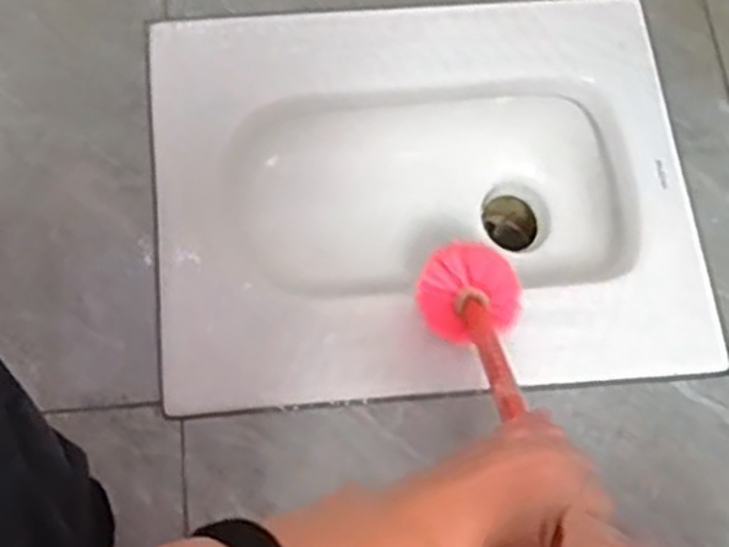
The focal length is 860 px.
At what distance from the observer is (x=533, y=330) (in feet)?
2.776

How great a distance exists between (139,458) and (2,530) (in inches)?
15.19

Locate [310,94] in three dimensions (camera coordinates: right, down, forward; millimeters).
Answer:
(-59, -192, 905)

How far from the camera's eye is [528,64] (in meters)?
0.919

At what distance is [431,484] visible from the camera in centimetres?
42.2

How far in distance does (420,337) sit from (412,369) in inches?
1.29

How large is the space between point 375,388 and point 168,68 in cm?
39.3

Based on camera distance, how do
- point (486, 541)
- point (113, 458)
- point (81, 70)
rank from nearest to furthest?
point (486, 541), point (113, 458), point (81, 70)

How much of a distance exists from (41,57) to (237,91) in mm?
211

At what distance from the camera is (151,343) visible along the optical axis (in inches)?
31.83

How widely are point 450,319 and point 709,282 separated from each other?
0.287 metres

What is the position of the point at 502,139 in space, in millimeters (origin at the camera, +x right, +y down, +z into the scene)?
(159, -156, 993)

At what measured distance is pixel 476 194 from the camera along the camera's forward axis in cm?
101.6

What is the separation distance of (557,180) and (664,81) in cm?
15.6

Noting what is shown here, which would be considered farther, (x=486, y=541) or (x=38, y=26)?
(x=38, y=26)

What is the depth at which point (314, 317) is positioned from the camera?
843 mm

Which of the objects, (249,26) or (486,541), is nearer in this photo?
(486,541)

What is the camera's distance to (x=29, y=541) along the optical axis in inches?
16.51

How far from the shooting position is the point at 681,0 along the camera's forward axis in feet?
3.164

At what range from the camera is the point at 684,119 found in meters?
0.921

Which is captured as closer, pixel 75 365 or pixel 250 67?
pixel 75 365

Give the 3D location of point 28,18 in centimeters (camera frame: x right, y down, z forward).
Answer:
(-36.3, -27.4, 87.7)

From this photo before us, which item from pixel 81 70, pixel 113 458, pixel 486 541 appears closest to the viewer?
pixel 486 541
